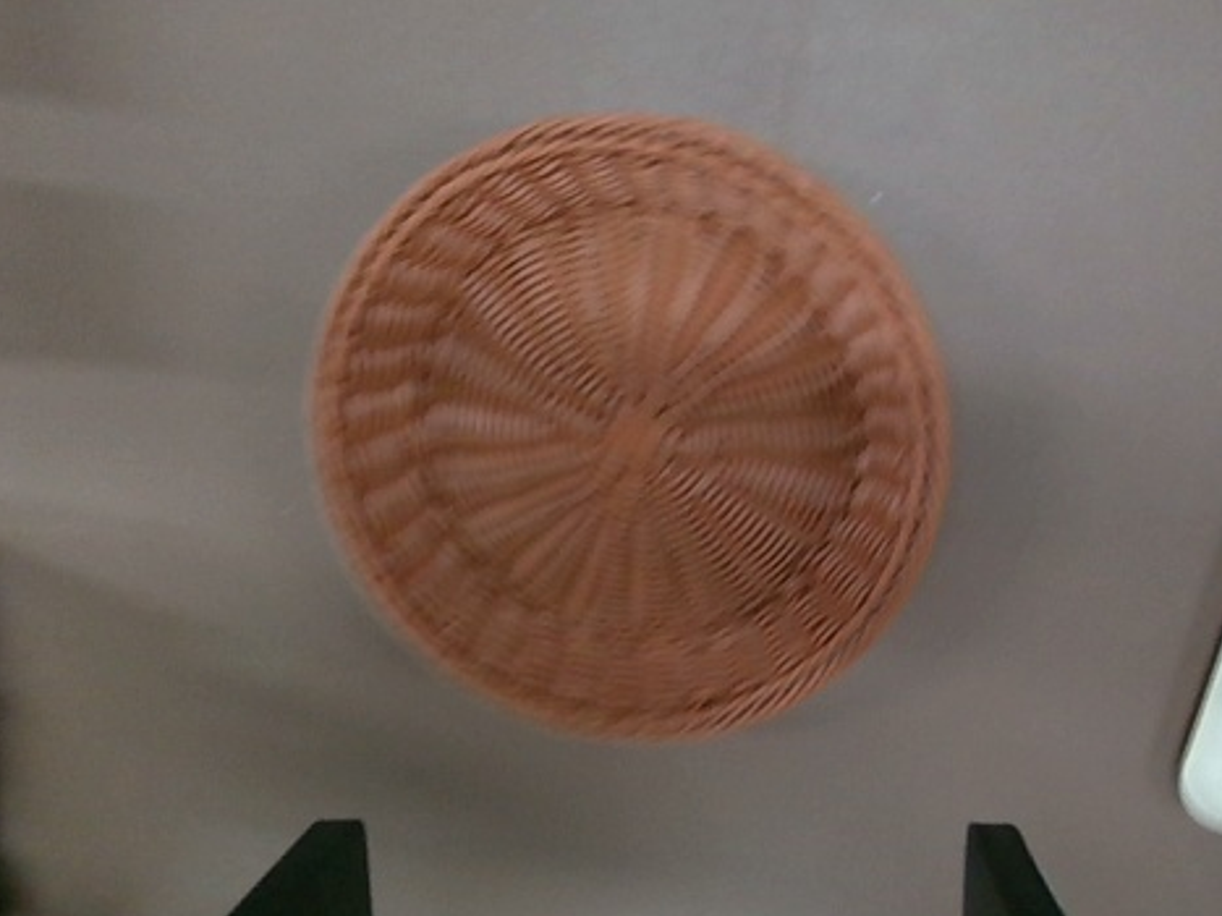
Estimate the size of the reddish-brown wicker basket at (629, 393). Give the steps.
Real size ≈ 28.6 cm
Edges: (346, 281), (920, 568)
Size in pixels = sqrt((920 - 346)^2 + (568 - 281)^2) = 642 px
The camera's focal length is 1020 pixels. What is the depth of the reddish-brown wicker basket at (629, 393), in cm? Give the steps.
Depth = focal length * real size / size in pixels = 1020 * 28.6 / 642 = 45.4 cm
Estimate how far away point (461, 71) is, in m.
0.469
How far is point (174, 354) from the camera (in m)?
0.515
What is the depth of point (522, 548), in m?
0.521
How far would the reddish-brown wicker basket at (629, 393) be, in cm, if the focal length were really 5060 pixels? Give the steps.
Depth = focal length * real size / size in pixels = 5060 * 28.6 / 642 = 225.4 cm
